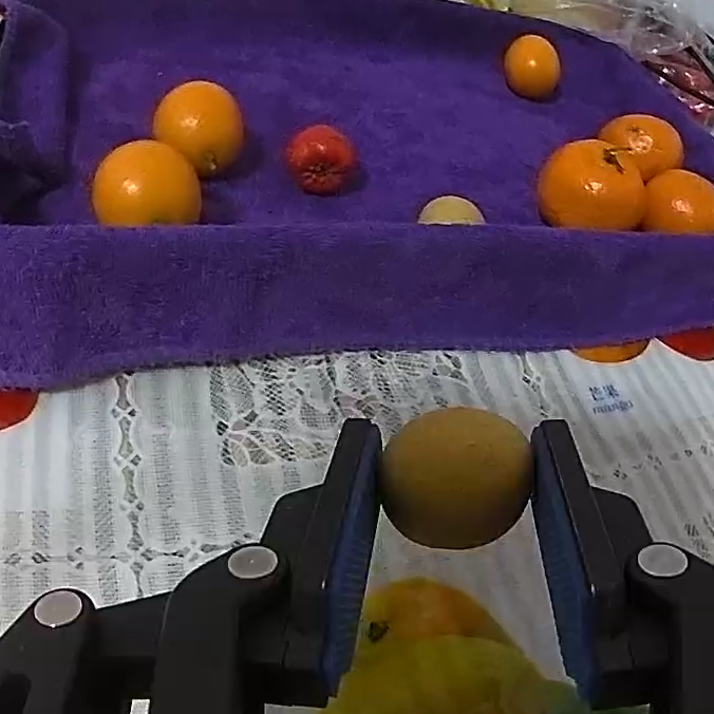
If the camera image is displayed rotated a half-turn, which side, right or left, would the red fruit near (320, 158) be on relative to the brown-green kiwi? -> right
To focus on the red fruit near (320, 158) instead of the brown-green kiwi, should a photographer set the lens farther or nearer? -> farther
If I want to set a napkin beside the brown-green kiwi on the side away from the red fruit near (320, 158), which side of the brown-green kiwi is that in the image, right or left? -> right
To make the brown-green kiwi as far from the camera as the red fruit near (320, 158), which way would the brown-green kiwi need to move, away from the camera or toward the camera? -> away from the camera
